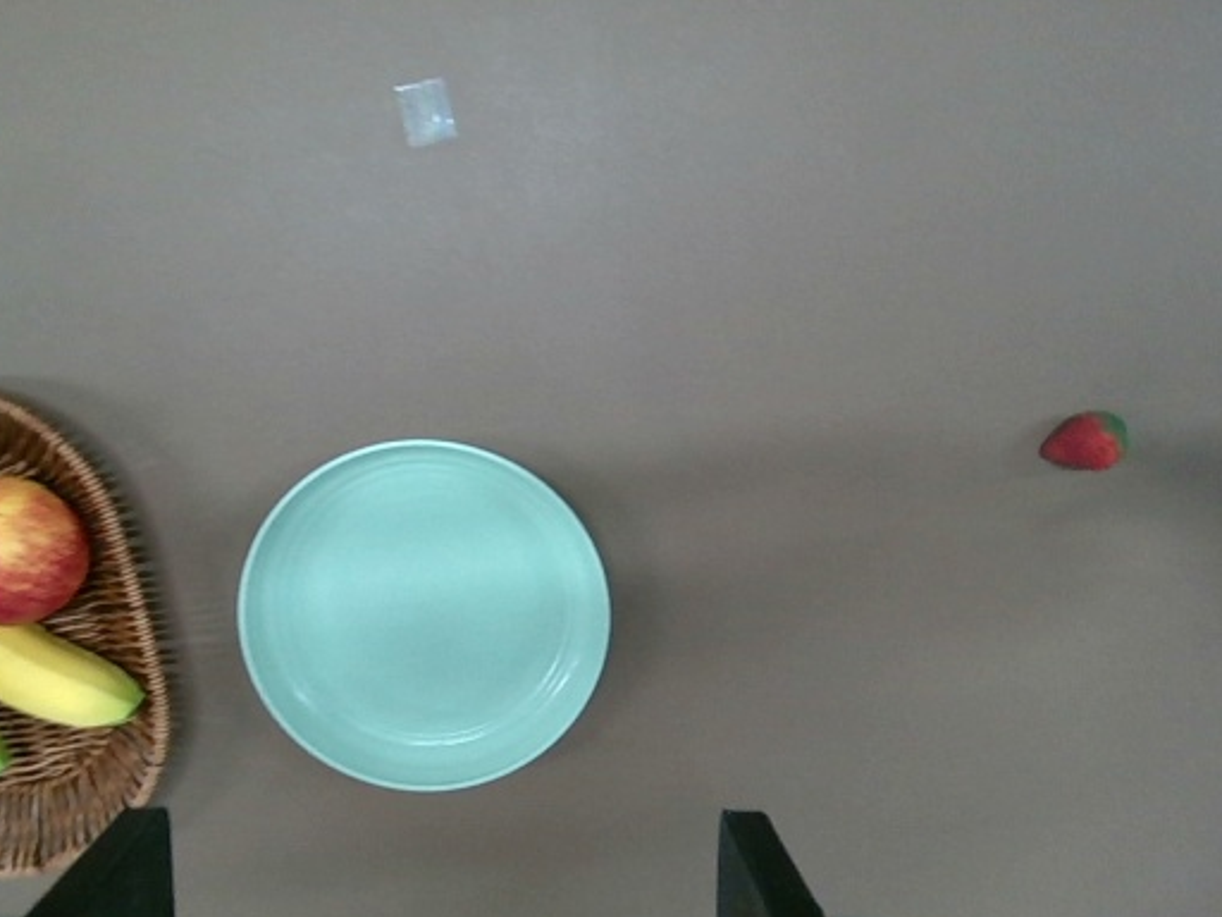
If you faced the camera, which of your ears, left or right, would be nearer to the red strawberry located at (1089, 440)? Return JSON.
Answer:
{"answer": "left"}
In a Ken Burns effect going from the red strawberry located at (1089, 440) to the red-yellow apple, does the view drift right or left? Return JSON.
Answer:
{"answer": "left"}
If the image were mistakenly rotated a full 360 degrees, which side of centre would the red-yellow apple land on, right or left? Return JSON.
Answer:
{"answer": "left"}
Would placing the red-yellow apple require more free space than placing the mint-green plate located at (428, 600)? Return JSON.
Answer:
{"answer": "no"}
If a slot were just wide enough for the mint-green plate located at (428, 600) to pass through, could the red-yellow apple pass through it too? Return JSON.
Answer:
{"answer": "yes"}
